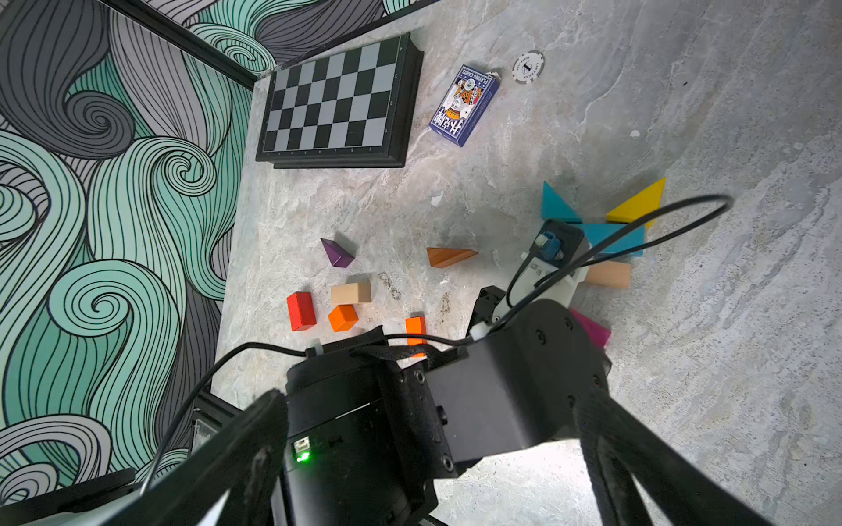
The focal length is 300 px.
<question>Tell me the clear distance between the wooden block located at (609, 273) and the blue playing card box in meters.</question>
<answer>0.218 m</answer>
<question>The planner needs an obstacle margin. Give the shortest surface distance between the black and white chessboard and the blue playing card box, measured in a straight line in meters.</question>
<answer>0.048 m</answer>
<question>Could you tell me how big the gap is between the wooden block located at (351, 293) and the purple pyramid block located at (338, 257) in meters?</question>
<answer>0.034 m</answer>
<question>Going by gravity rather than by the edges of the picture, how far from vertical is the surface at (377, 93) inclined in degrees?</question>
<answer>89 degrees</answer>
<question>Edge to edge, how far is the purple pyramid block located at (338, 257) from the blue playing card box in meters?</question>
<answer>0.223 m</answer>
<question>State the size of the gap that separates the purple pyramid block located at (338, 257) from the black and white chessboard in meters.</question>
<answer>0.118 m</answer>
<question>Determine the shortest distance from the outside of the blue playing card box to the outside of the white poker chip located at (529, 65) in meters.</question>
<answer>0.020 m</answer>
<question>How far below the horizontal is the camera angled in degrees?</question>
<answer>59 degrees</answer>
